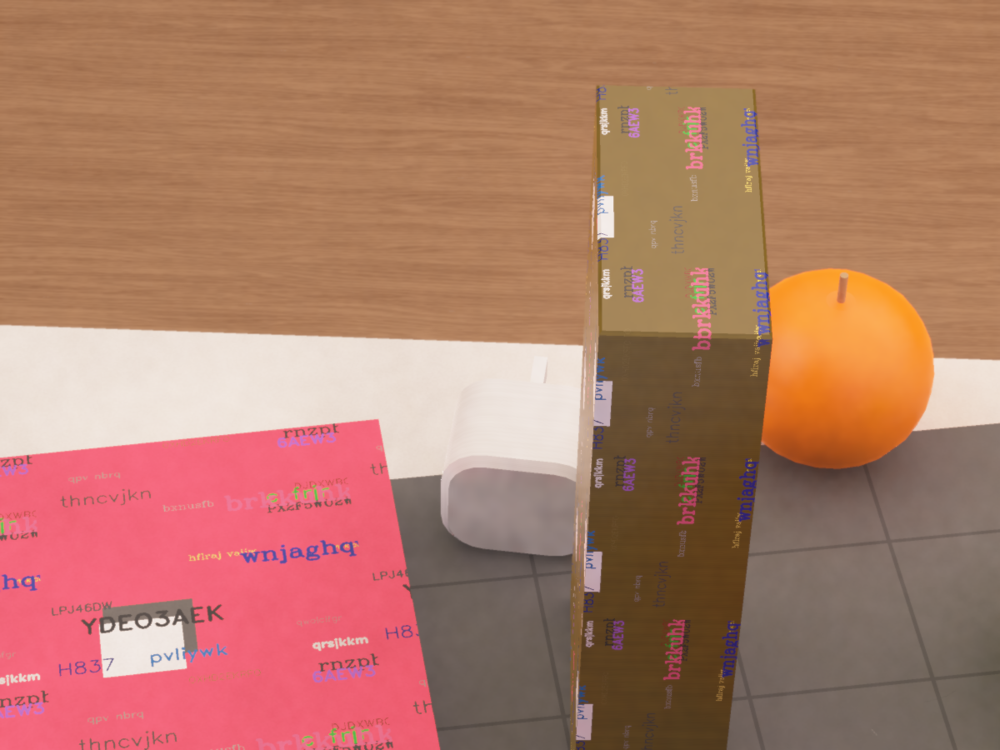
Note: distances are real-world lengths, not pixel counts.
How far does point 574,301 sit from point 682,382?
1.54 m

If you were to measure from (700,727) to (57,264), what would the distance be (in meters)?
1.53

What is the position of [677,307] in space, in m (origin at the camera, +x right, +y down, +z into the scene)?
(0.041, -0.015, 0.679)

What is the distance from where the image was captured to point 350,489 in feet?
2.82

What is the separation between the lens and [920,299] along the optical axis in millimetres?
2234

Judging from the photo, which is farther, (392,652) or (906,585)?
(906,585)

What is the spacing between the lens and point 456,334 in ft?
7.21

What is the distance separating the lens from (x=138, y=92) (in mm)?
2393

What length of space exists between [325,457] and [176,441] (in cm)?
4.4

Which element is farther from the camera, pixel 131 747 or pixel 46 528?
pixel 46 528

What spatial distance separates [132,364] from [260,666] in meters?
0.16

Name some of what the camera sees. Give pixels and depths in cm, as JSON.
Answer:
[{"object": "charger", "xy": [513, 465], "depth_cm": 85.6}]

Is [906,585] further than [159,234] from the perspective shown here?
No

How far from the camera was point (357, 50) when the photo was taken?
2.44 m

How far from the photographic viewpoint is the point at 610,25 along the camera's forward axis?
2.46m

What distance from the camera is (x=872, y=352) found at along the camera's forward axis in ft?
2.86

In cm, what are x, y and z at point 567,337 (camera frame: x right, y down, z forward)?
(5.0, -2.8, 219.9)

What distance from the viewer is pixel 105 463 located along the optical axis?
865 mm
